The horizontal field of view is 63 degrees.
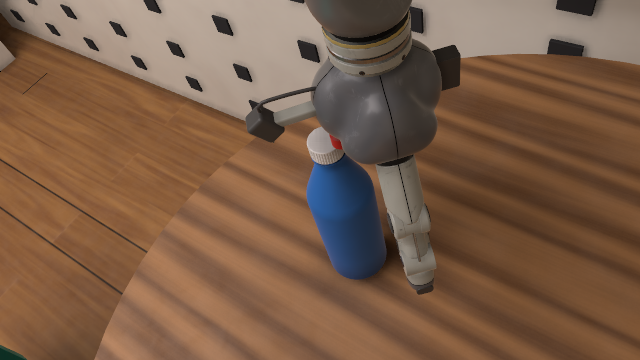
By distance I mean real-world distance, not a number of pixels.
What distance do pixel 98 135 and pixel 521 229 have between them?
1772 mm

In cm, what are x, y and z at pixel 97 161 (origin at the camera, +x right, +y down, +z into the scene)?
(-81.4, -6.8, 191.5)

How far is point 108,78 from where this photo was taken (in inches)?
86.27

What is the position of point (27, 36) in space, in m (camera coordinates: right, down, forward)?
(-1.402, -0.688, 2.509)

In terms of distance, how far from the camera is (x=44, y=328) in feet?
5.080

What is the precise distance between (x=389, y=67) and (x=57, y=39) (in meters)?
2.416

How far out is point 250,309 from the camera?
0.618m

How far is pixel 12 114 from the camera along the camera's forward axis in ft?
7.146

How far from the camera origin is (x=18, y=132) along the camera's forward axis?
2.102 metres

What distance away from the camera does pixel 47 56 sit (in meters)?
2.376

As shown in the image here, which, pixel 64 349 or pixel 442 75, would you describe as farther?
pixel 64 349

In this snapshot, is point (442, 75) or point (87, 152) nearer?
point (442, 75)

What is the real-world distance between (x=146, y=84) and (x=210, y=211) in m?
1.568

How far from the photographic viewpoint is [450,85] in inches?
15.95

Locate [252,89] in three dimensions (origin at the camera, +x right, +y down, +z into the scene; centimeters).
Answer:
(-21.5, -28.8, 166.8)

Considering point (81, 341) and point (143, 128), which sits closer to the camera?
point (81, 341)

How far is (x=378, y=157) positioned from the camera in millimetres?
381

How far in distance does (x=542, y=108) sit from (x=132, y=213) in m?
1.401

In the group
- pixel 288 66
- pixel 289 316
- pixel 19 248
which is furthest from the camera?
pixel 19 248

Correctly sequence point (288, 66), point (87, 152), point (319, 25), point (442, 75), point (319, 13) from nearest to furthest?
1. point (319, 13)
2. point (442, 75)
3. point (319, 25)
4. point (288, 66)
5. point (87, 152)

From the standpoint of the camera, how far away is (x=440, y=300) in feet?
1.901

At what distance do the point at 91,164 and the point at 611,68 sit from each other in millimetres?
1720

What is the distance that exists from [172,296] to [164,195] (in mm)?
1161
